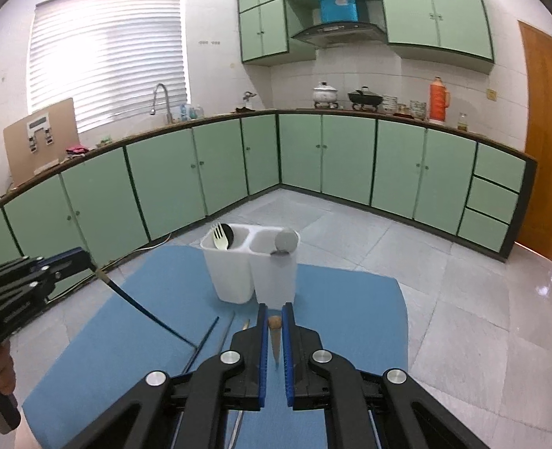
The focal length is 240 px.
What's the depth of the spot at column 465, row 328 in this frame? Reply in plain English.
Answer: The camera's distance to the spot at column 465, row 328 comes out to 2.6 ft.
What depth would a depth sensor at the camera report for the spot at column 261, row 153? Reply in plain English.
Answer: The estimated depth of the spot at column 261, row 153 from the camera is 6.8 ft.
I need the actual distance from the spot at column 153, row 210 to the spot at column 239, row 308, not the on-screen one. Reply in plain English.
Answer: A straight line from the spot at column 153, row 210 to the spot at column 239, row 308 would be 4.4 ft long.
